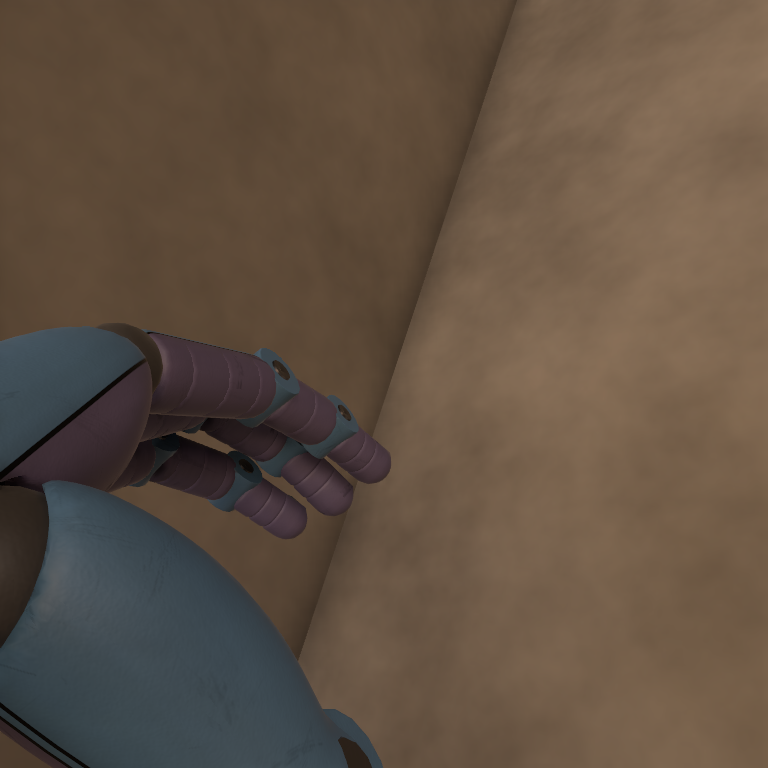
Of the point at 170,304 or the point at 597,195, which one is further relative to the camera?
the point at 597,195

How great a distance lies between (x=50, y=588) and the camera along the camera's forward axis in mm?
76

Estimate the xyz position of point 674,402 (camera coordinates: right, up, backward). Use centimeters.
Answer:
(20.5, -1.3, -49.0)

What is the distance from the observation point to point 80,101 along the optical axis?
473mm

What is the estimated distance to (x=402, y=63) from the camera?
0.729 meters

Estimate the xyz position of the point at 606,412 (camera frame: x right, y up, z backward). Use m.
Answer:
(0.167, -0.021, -0.521)

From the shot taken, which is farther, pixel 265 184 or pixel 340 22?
pixel 340 22

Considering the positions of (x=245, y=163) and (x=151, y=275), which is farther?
(x=245, y=163)

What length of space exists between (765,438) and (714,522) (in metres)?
0.063

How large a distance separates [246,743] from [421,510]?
0.507 m

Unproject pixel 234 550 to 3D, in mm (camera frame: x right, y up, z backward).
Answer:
(-118, -132, -548)

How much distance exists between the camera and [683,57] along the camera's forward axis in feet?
2.158

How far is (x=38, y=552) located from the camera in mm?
79

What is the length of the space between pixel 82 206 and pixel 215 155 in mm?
124

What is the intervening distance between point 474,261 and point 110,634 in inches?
25.78

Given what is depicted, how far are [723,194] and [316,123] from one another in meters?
0.353

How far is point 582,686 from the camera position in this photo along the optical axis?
43.5 centimetres

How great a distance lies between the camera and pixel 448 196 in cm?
77.8

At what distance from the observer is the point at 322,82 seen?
0.642m

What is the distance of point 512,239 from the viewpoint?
0.683 metres

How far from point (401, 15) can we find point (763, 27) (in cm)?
34.6

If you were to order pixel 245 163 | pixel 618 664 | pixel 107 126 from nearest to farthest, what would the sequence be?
1. pixel 618 664
2. pixel 107 126
3. pixel 245 163

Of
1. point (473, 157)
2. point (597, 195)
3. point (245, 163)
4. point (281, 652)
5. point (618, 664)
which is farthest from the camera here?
point (473, 157)
